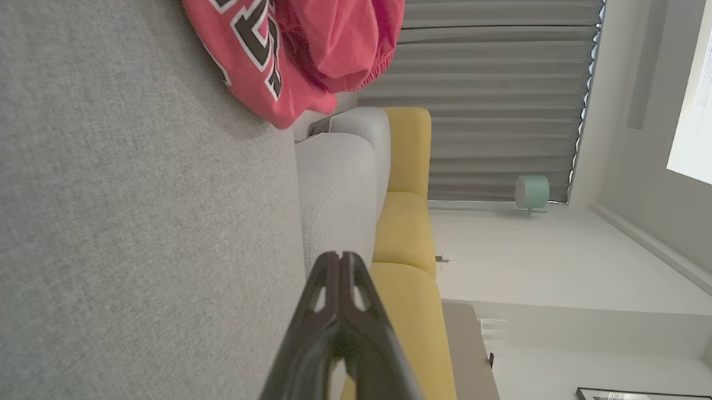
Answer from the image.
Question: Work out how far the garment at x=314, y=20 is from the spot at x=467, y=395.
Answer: 1.5m

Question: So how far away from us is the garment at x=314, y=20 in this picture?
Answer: 0.2m

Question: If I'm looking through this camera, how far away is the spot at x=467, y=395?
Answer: 1.4m

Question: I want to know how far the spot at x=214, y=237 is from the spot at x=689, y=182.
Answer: 3.3m

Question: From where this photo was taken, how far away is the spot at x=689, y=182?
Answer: 2.6m

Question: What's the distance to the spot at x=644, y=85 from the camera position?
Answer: 3.1m

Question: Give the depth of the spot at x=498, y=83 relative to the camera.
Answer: 3.5m

